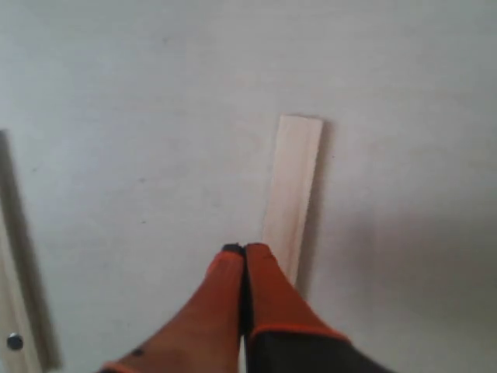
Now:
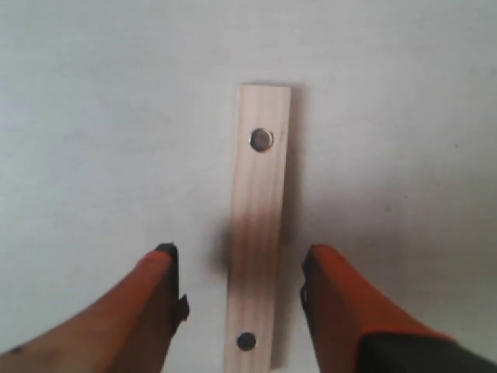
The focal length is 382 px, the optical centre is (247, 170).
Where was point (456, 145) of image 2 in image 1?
out of view
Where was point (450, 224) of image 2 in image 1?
out of view
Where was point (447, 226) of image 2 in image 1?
out of view
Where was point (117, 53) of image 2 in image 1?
[481, 85]
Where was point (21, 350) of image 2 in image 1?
on the gripper
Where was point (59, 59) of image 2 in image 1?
[436, 85]
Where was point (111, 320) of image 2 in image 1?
on the gripper
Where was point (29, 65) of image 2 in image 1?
[412, 87]
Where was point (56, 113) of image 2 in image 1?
[423, 126]
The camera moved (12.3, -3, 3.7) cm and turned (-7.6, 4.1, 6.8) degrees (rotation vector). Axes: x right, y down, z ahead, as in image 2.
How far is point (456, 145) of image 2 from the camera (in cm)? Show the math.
Same point in image 1: out of view, so can't triangulate
Estimated depth ≈ 13.6 cm
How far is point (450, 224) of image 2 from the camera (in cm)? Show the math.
Same point in image 1: out of view, so can't triangulate
Estimated depth ≈ 14.2 cm
